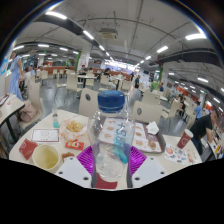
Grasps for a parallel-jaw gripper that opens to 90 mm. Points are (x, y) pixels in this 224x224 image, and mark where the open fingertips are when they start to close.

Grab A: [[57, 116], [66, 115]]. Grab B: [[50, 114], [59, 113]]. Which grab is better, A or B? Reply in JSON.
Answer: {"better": "B", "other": "finger_hits_object"}

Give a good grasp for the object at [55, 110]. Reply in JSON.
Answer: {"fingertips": [[50, 114], [59, 114]]}

